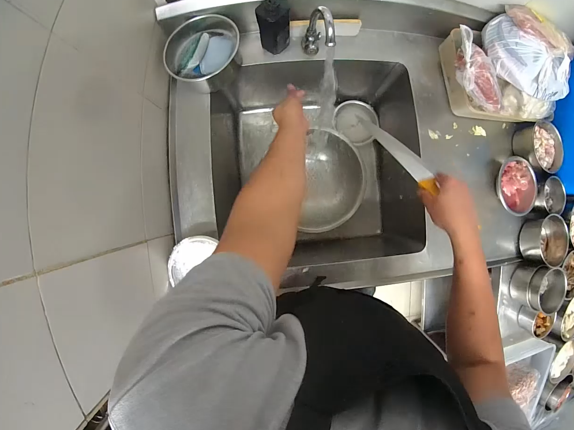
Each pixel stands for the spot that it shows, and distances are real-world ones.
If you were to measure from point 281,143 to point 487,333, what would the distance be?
48.2 cm

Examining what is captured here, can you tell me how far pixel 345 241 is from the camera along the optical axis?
3.242 feet

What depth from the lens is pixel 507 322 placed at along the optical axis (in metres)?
0.630

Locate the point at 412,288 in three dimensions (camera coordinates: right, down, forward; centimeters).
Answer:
(70.2, 41.3, 147.8)

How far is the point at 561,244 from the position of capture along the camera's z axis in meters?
0.599

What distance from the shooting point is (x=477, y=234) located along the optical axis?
1.283ft

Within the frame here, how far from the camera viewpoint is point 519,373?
54.7 centimetres

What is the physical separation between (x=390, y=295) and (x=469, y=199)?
1.163 meters

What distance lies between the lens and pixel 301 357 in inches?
8.46

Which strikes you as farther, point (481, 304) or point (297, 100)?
point (297, 100)

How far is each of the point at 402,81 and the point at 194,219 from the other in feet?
2.097

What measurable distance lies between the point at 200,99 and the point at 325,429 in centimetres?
69.0

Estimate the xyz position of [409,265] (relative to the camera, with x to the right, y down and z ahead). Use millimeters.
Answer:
(301, 123, 659)

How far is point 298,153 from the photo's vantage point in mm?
513

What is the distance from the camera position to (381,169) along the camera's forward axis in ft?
3.277

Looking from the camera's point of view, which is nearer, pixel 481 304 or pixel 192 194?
pixel 481 304

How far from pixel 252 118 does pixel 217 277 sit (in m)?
0.824

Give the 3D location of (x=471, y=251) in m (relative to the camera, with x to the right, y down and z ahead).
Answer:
(0.281, 0.053, 0.374)

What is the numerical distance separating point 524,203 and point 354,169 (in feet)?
1.771

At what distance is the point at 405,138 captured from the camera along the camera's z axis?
722mm
